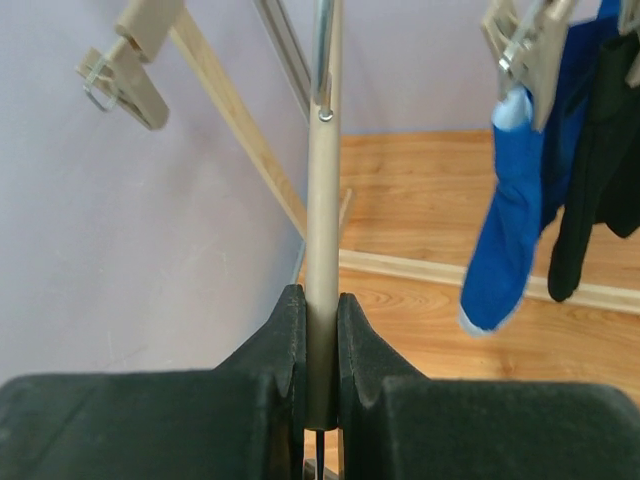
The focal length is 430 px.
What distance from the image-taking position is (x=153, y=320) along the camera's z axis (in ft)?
1.54

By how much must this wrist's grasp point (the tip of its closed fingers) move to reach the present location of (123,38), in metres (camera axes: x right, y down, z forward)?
(-0.115, -0.135, 0.100)

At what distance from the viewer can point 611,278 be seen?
21.56 inches

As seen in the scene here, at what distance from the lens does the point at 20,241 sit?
33.9 centimetres

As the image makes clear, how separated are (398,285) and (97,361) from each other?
1.322 feet

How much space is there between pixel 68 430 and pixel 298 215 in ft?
1.81

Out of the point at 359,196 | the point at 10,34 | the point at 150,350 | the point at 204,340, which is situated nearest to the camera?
the point at 10,34

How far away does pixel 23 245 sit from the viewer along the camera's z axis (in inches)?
13.42

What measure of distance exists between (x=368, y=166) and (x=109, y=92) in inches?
22.25

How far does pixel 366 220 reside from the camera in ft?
2.37

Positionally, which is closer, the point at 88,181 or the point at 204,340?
the point at 88,181

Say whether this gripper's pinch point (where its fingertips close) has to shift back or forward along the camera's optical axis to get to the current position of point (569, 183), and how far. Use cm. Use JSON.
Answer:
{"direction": "forward", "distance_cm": 9.3}

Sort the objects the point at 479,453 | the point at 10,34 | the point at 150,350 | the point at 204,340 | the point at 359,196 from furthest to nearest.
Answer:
the point at 359,196 > the point at 204,340 > the point at 150,350 > the point at 10,34 > the point at 479,453

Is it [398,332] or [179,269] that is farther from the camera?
[398,332]

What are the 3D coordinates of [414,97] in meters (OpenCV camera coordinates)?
(0.160, -0.240, 0.726)

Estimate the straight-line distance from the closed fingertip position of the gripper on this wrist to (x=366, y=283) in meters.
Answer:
0.52

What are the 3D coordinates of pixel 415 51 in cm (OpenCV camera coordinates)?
(14.5, -28.5, 65.0)

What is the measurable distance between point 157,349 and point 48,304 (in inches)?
5.55

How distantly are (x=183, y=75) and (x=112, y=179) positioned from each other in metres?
0.15

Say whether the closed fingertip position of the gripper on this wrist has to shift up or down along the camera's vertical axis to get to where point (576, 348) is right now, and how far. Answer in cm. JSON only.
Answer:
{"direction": "down", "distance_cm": 11.4}

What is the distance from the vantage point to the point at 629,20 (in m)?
0.17

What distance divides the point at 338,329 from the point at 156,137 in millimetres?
414

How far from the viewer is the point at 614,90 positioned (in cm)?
19.2

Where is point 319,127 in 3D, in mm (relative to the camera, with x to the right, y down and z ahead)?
(0, -37, 144)

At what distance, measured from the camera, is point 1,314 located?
32.9 cm

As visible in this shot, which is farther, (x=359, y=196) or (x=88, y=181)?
(x=359, y=196)

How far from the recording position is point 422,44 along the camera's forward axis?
63.8 centimetres
